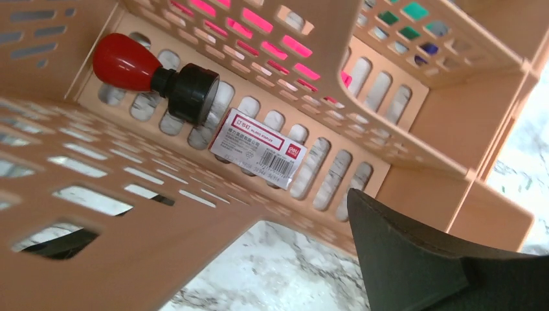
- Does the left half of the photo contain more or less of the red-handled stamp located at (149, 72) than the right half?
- more
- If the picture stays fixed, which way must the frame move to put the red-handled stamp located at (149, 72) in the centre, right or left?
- left
